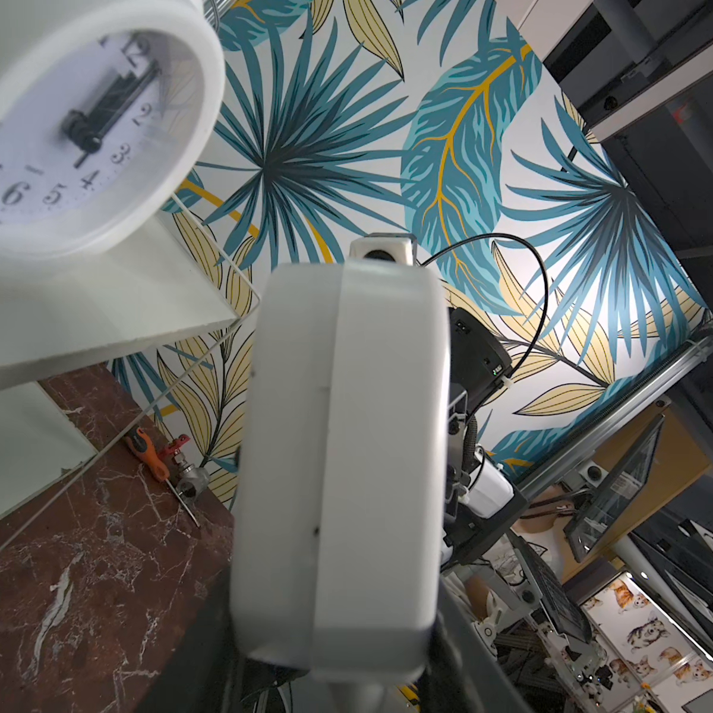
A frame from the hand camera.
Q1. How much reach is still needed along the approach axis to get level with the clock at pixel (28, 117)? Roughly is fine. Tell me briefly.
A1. The clock at pixel (28, 117) is 46 mm ahead.

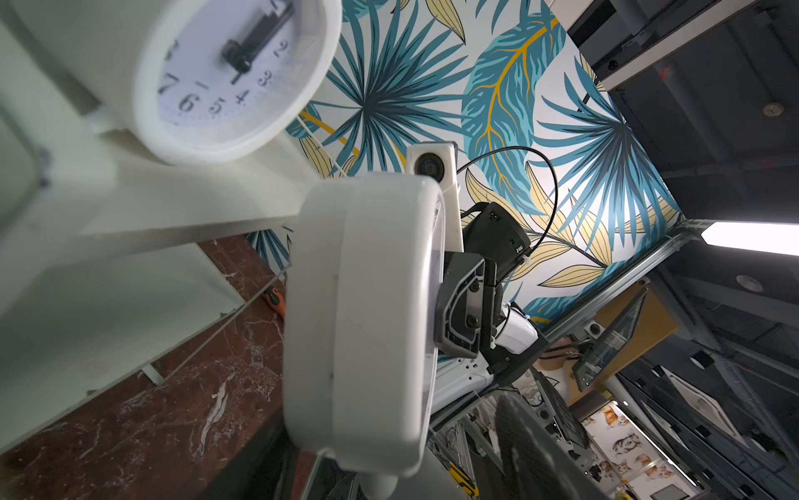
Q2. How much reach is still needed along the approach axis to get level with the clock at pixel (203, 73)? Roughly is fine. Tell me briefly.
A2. The clock at pixel (203, 73) is 53 mm ahead.

